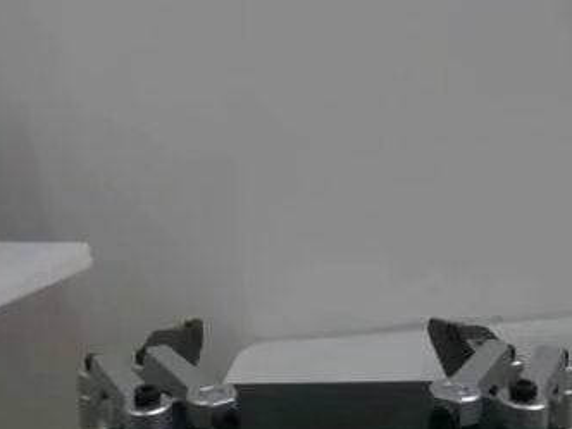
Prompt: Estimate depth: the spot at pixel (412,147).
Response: 67.2 cm

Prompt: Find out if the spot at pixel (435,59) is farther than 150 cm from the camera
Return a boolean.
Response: false

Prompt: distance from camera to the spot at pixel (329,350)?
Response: 69.0 cm

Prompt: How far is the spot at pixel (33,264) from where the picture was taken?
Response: 47.8 cm

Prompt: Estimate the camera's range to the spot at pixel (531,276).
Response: 67.8 cm

